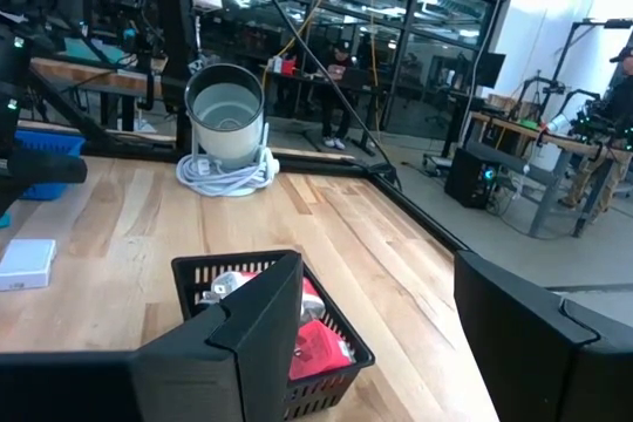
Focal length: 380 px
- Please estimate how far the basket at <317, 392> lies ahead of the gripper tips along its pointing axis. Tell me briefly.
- The basket at <317, 392> is 3.9 inches ahead.
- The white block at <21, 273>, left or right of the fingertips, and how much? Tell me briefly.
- Should be 11.5 inches left.
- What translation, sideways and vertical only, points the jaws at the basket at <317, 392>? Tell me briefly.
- Correction is 1.3 inches left and 5.8 inches down.
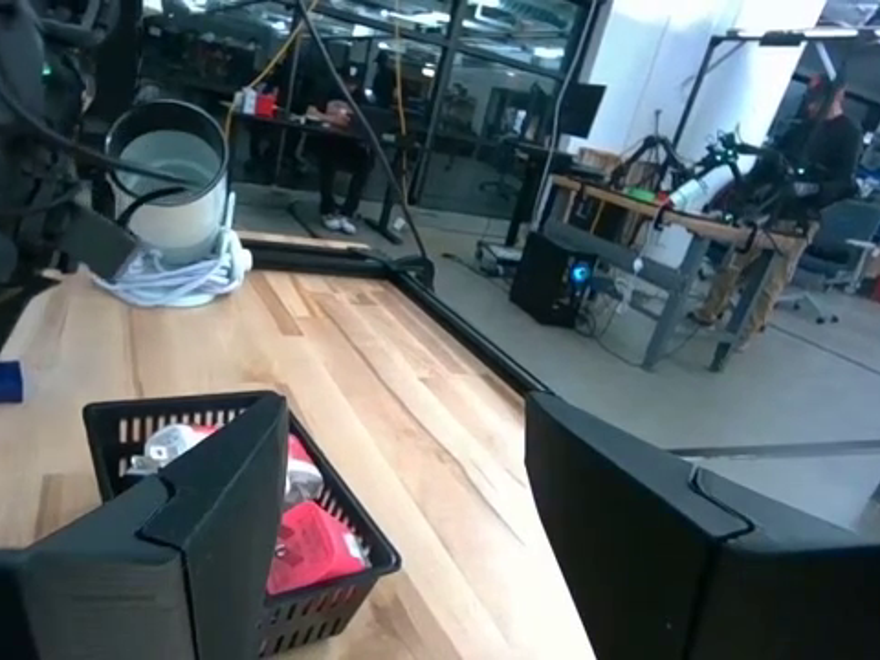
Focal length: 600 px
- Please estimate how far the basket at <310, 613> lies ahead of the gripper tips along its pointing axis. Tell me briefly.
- The basket at <310, 613> is 3.9 inches ahead.
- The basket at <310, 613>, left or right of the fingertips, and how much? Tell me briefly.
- Should be 1.3 inches left.
